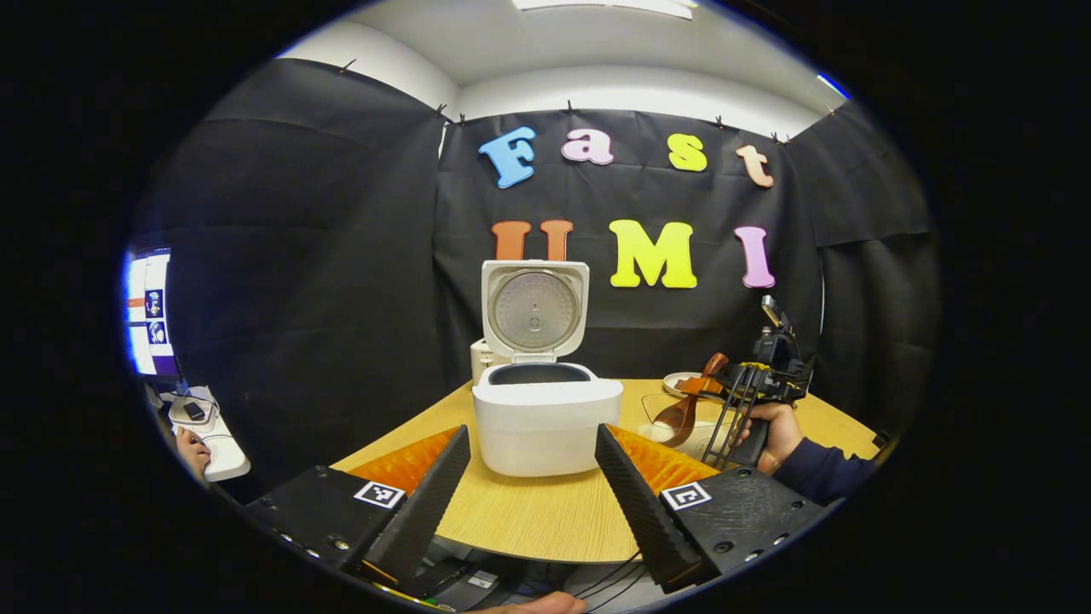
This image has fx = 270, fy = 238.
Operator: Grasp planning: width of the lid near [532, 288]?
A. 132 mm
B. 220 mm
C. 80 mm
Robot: B. 220 mm
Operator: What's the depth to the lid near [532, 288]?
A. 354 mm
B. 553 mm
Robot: B. 553 mm
